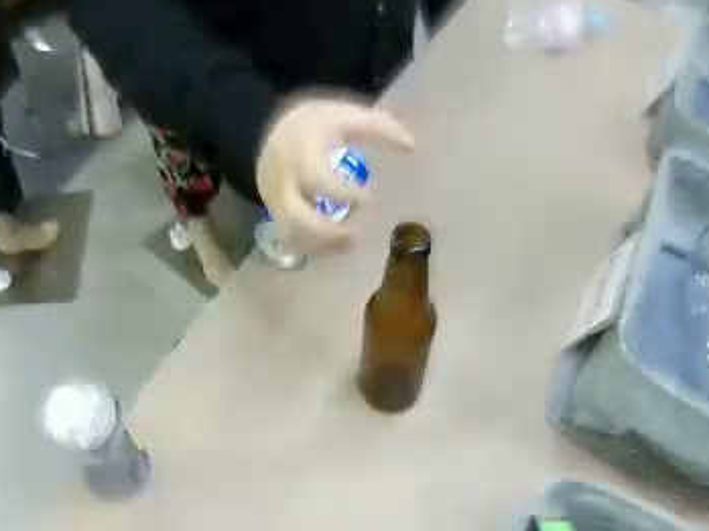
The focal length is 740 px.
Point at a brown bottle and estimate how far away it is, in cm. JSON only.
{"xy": [397, 336], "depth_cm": 51.4}
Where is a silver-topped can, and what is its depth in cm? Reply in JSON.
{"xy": [98, 442], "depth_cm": 48.1}
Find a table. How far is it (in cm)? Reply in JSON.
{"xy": [285, 515], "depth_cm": 55.4}
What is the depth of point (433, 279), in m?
0.671
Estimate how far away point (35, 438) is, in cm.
159.3
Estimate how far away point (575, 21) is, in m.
0.856
